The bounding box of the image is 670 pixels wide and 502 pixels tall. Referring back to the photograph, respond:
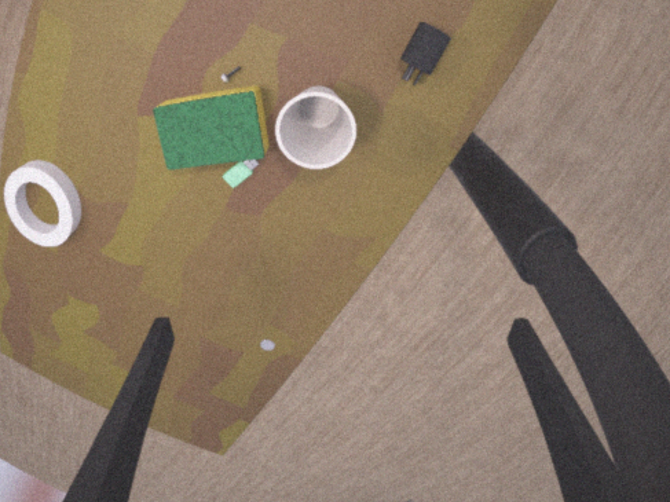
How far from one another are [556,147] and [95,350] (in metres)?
1.461

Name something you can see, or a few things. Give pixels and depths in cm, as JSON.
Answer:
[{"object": "cup", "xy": [315, 128], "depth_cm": 40.9}, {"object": "charger", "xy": [424, 50], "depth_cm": 34.0}, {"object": "coin", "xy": [267, 344], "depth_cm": 57.8}, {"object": "sponge", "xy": [212, 128], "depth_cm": 37.7}, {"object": "USB stick", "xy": [240, 172], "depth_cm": 43.2}]

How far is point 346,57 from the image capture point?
37.6 cm

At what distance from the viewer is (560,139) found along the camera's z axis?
1268mm

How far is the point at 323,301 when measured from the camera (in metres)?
0.538

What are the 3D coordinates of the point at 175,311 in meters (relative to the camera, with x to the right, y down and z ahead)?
(-0.223, 0.086, 0.549)

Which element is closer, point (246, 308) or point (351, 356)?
point (246, 308)

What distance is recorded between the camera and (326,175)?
0.444 meters

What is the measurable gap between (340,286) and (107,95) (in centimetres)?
36.2

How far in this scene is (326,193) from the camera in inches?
17.92

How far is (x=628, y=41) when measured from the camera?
1062 millimetres

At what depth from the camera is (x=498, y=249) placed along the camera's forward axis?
1.507m

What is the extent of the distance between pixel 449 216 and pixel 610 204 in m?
0.697

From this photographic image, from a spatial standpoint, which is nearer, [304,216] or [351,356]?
[304,216]

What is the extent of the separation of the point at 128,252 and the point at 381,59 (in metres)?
0.389

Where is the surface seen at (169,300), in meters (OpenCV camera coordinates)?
(-0.227, 0.070, 0.539)

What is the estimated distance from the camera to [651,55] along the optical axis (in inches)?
42.38

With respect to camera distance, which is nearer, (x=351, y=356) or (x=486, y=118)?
(x=486, y=118)
